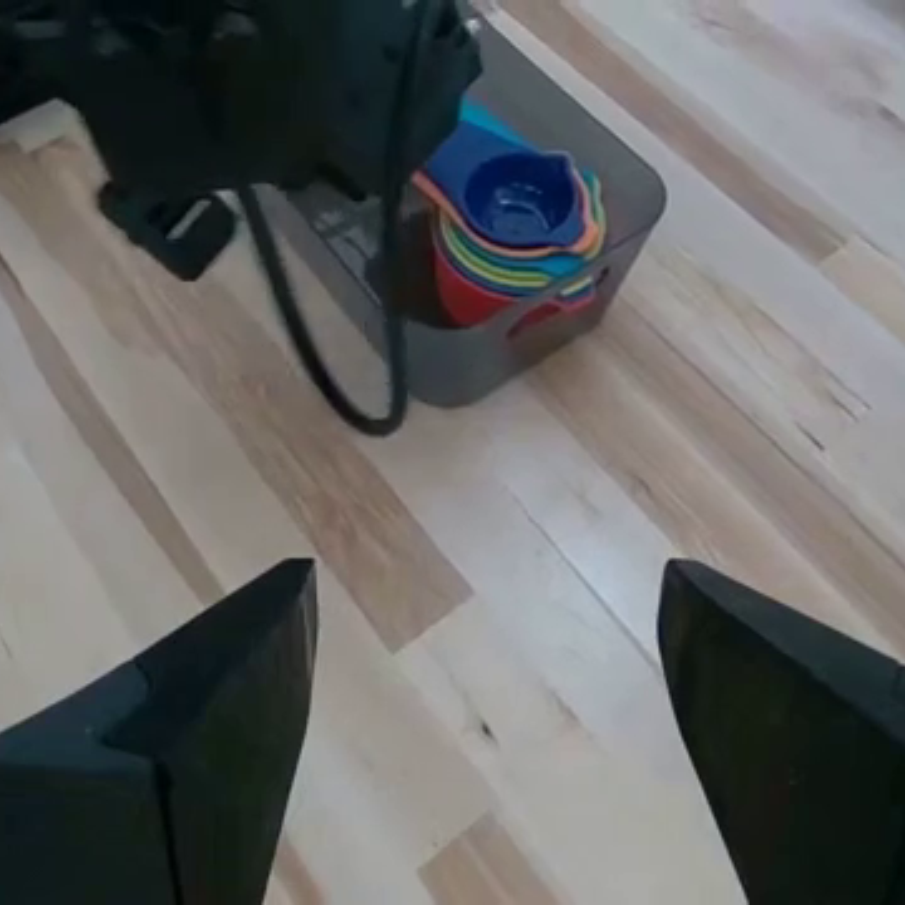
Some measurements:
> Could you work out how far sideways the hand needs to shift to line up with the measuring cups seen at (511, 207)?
right by 3.2 centimetres
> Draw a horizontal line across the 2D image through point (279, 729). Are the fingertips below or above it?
above
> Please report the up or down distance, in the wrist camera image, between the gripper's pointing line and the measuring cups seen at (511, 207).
up by 2.9 centimetres
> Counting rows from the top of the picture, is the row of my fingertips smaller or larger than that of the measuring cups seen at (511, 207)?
larger
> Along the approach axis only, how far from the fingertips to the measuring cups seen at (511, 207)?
approx. 29.6 centimetres
